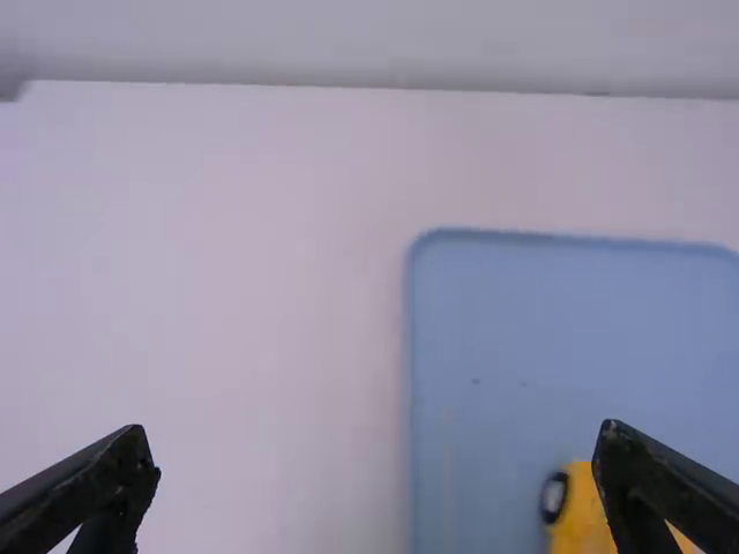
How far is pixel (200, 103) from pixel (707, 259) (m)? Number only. 0.444
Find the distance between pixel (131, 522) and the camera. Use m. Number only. 0.087
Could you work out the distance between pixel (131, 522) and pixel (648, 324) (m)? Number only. 0.336
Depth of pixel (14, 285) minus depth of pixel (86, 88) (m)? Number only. -0.102
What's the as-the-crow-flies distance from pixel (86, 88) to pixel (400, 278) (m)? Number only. 0.340
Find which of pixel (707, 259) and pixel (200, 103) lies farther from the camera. pixel (200, 103)
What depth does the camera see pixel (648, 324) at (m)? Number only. 0.319
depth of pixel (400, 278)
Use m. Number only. 0.327
